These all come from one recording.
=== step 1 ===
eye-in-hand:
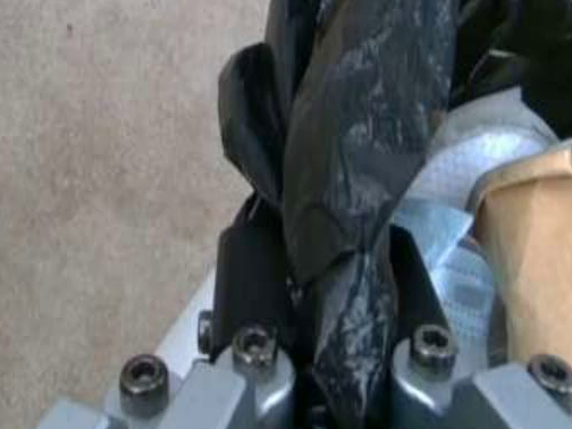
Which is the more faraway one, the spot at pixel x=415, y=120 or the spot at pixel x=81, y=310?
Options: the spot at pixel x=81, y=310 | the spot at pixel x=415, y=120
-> the spot at pixel x=81, y=310
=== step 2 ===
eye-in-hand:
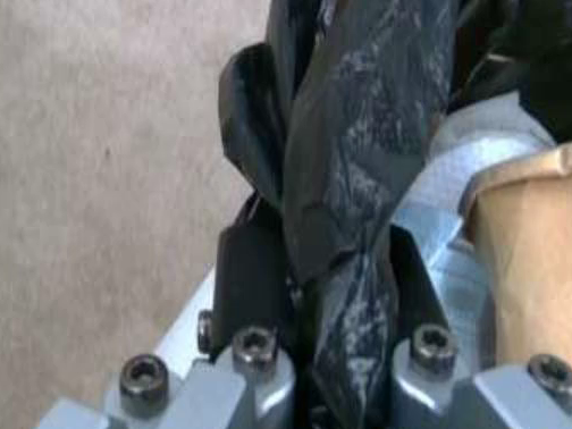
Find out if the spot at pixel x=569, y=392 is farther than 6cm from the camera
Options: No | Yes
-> Yes
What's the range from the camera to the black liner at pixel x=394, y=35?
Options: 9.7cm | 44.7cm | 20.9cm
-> 9.7cm
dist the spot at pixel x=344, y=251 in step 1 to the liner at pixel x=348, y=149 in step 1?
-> 1.3cm.
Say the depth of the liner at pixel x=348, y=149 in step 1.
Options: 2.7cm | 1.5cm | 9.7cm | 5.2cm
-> 9.7cm
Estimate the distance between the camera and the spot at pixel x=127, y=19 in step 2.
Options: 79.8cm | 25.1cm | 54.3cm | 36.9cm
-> 79.8cm
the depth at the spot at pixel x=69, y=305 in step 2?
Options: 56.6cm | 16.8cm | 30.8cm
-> 56.6cm
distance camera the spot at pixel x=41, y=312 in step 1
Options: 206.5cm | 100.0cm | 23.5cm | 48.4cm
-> 48.4cm
